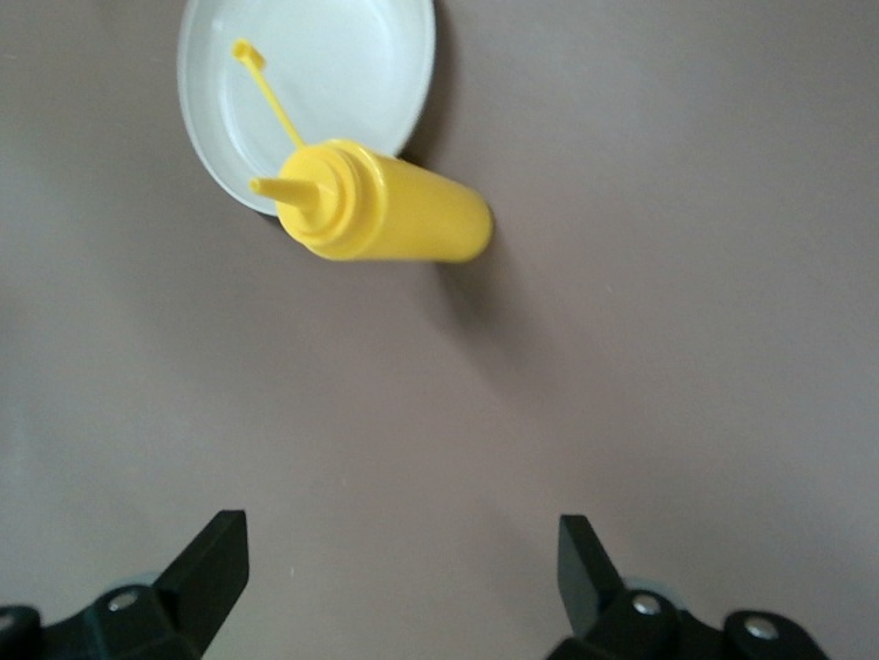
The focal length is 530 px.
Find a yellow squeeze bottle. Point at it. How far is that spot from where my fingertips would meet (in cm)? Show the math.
Where the fingertips would meet: at (407, 526), depth ≈ 16.4 cm
Yellow squeeze bottle: at (352, 202), depth ≈ 19.4 cm
Forward = object depth − fingertip depth = 19.4 − 16.4 = 3.0 cm
Right of the fingertips ≈ -2.2 cm
Down from the fingertips ≈ -10.7 cm
Total distance = √(forward² + right² + down²) = √(3.0² + (-2.2)² + (-10.7)²) = 11.3 cm
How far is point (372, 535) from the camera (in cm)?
39.0
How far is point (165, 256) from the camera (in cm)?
43.1
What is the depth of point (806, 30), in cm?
26.1
